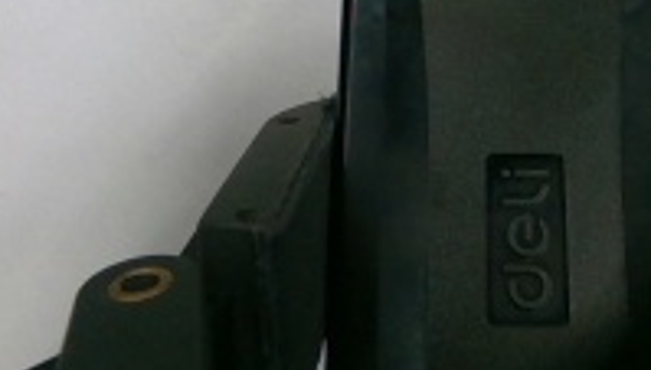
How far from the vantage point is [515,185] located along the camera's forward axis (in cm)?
8.0

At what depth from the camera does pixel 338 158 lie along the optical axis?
88 mm

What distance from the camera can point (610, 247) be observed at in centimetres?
7.8

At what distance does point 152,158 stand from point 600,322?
129 mm

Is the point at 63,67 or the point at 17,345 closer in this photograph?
the point at 17,345

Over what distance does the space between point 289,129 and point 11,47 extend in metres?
0.133

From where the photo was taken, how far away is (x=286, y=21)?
0.193 metres

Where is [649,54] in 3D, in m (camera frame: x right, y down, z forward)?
(0.039, -0.016, 0.080)

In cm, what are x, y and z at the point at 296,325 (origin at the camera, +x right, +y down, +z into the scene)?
(-0.3, 1.4, 7.7)

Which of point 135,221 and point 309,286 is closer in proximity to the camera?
point 309,286

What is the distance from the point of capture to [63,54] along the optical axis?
0.195 metres

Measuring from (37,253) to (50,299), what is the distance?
0.011 metres

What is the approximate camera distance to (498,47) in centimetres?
8.3

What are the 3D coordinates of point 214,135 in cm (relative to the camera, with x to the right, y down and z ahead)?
(-2.6, -1.3, 18.3)

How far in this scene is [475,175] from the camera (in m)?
0.081

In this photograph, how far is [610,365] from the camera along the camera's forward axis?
7.6 cm

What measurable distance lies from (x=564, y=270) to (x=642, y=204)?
0.041ft

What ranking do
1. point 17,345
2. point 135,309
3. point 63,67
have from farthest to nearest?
point 63,67
point 17,345
point 135,309

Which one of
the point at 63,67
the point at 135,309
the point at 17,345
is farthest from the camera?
the point at 63,67

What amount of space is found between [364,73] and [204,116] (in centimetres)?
10.4

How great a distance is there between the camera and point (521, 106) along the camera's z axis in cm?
8.2

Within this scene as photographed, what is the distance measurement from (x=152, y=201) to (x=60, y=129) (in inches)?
1.22

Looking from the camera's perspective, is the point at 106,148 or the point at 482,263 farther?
the point at 106,148
